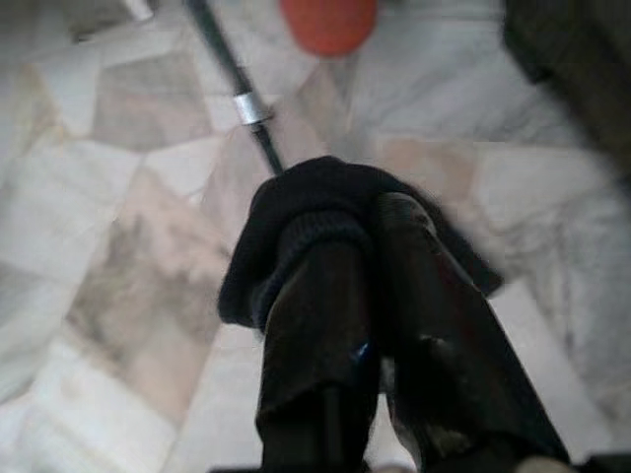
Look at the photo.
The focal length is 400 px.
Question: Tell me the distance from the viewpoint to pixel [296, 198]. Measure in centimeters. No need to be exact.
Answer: 9

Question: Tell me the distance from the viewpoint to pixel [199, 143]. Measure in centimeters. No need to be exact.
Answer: 84

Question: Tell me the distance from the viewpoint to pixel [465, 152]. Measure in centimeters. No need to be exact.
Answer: 77

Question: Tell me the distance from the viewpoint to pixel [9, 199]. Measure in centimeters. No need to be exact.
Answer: 89

